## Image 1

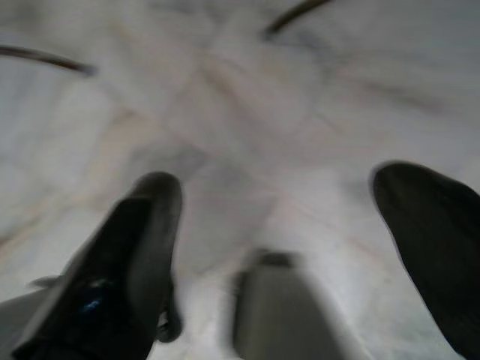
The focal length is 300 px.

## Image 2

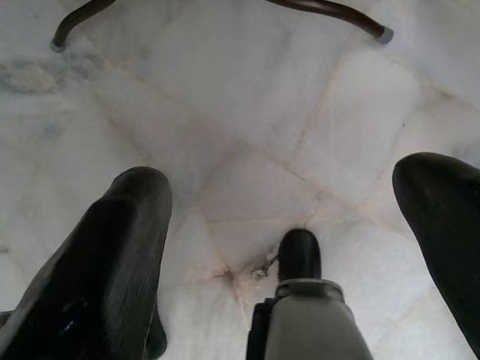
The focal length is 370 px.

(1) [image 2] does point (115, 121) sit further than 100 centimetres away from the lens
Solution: No
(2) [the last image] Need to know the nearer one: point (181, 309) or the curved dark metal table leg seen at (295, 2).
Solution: The curved dark metal table leg seen at (295, 2)
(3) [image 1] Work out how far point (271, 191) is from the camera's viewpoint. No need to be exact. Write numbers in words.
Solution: Sixty-two centimetres
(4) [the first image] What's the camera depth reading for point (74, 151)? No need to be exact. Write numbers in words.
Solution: Seventy-two centimetres
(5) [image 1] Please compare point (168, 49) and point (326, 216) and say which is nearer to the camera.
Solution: Point (326, 216)
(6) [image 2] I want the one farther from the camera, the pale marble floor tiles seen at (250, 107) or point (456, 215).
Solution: The pale marble floor tiles seen at (250, 107)
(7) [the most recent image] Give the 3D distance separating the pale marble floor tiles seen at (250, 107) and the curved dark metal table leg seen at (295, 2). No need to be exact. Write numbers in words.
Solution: Twenty centimetres
